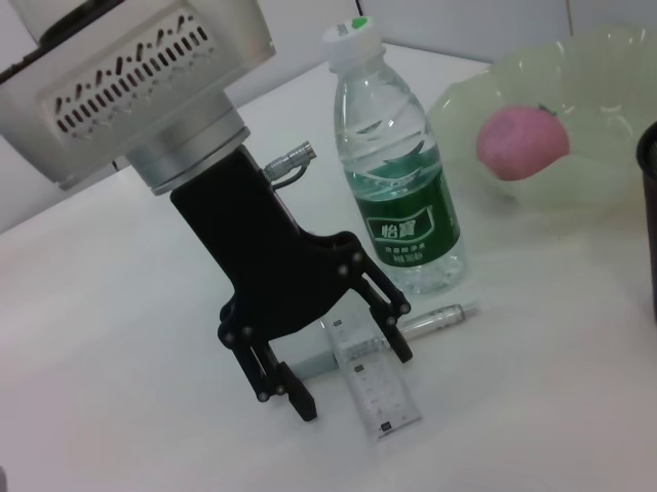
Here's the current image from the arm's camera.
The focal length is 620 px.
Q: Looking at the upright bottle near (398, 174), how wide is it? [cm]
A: 5.8
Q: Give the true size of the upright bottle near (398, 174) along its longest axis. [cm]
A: 18.3
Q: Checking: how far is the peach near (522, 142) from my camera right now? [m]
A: 0.446
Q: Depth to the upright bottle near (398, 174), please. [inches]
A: 14.5
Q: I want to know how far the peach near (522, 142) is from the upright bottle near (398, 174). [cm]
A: 12.8
